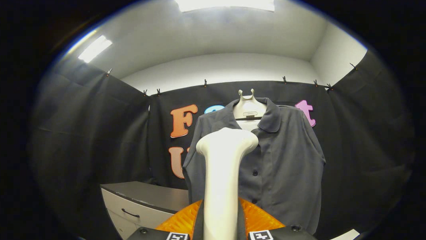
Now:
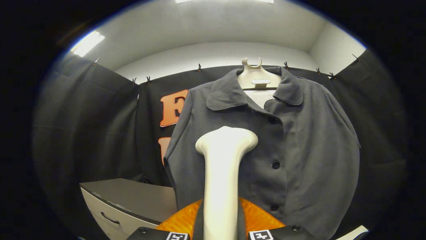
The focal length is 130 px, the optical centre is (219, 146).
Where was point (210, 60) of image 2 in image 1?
[215, 74]
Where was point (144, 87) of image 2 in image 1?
[155, 99]
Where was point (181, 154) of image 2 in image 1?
[195, 163]
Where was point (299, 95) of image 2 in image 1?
[277, 124]
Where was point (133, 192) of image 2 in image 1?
[150, 192]
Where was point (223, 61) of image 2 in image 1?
[228, 76]
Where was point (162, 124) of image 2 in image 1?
[172, 135]
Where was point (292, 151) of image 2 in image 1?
[267, 165]
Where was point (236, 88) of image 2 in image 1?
[232, 121]
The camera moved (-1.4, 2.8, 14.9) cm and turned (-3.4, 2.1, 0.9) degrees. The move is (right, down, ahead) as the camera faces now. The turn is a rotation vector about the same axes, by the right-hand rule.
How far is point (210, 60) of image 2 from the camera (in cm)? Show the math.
In image 1: (215, 74)
Lens distortion: too large to triangulate
Estimated depth ≈ 139.2 cm
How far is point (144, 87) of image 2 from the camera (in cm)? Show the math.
In image 1: (155, 99)
Lens distortion: too large to triangulate
Estimated depth ≈ 106.3 cm
